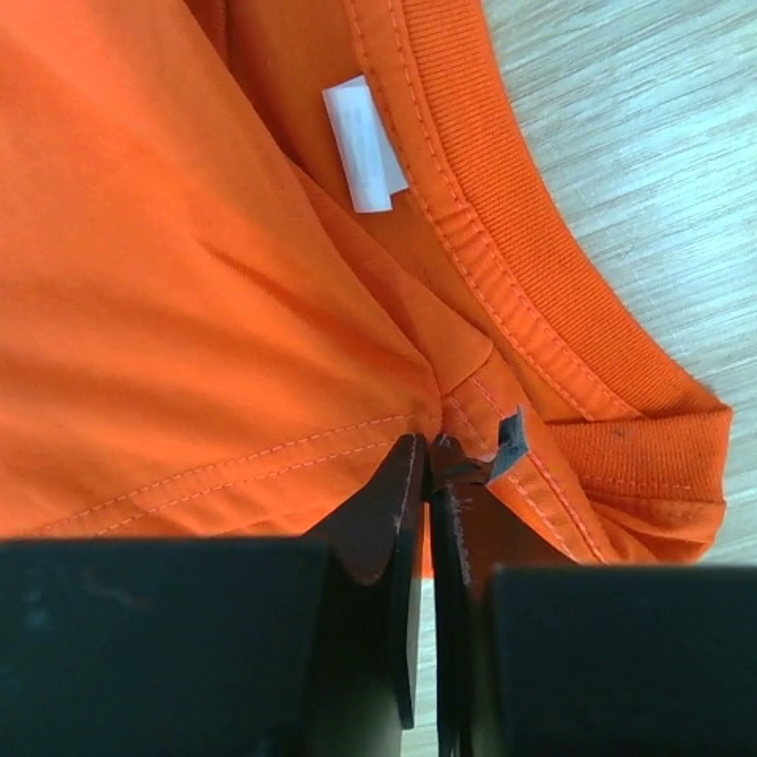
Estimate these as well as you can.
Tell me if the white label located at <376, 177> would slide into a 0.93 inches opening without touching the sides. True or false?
True.
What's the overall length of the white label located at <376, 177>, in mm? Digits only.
27
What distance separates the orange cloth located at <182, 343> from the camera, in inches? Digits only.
6
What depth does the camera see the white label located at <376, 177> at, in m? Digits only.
0.14
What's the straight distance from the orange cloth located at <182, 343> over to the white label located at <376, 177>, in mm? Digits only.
64
